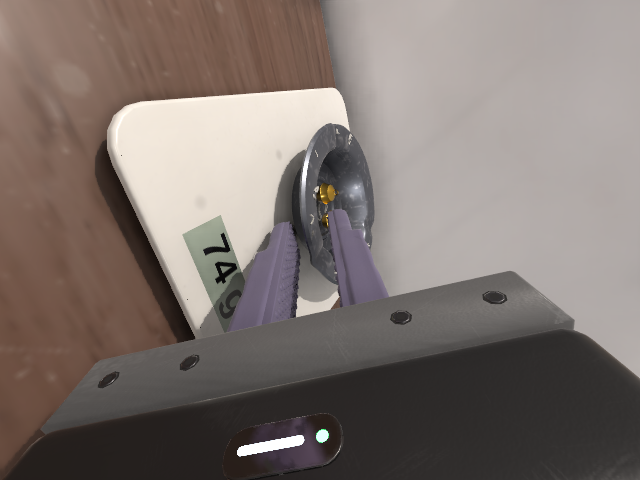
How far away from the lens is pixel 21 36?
0.102 metres

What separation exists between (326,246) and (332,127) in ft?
0.299

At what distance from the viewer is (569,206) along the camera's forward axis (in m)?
0.261

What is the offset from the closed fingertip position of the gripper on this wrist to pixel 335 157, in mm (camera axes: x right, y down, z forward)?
(16, -60, 46)

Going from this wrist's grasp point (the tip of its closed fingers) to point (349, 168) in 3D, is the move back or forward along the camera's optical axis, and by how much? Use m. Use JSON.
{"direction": "forward", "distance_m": 0.059}

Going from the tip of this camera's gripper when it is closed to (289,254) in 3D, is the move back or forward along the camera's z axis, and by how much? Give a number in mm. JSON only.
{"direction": "back", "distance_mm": 32}

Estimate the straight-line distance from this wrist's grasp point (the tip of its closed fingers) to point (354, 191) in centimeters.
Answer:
8.8

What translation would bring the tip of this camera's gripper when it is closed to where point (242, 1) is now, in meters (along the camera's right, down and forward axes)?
(-0.045, -0.149, 0.006)

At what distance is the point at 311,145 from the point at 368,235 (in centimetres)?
10.5

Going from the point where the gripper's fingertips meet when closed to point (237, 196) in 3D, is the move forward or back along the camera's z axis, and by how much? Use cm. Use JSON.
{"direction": "back", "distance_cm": 2.3}

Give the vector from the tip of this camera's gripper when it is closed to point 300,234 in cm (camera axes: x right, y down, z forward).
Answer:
(-0.9, 0.0, 1.9)

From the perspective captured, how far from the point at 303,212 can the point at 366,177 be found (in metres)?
0.103

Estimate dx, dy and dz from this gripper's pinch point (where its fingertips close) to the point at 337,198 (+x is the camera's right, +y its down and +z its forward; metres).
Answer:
(0.019, -0.032, 0.075)

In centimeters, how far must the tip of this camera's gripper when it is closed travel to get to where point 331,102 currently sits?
13.5

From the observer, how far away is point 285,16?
0.231m

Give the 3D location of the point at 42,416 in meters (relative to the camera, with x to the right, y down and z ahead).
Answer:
(-0.098, 0.062, 0.106)

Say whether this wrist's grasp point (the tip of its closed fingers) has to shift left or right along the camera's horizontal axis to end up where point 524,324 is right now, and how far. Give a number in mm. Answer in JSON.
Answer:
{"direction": "right", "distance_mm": 43}

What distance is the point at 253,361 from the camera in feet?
0.216

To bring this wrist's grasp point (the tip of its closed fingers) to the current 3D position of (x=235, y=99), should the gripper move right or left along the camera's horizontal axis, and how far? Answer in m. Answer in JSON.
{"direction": "left", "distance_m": 0.041}

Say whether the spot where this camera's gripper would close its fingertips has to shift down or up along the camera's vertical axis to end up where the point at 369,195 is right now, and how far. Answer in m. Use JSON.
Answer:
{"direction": "up", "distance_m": 0.035}
